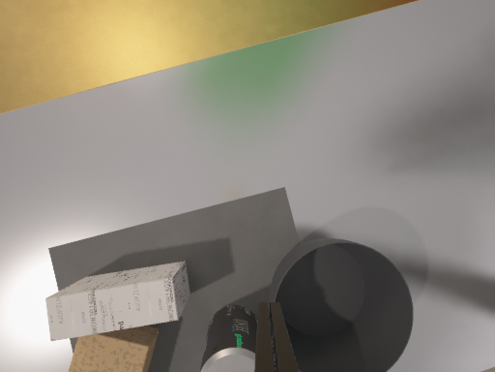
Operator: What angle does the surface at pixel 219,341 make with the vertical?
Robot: 0 deg
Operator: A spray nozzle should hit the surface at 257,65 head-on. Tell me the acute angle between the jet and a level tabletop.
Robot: 90 deg
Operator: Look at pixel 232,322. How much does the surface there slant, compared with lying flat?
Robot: 90 deg
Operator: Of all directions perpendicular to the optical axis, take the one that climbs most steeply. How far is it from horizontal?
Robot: 4 deg
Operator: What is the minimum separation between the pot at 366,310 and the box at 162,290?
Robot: 9.5cm
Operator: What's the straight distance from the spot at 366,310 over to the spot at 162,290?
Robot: 25.7cm
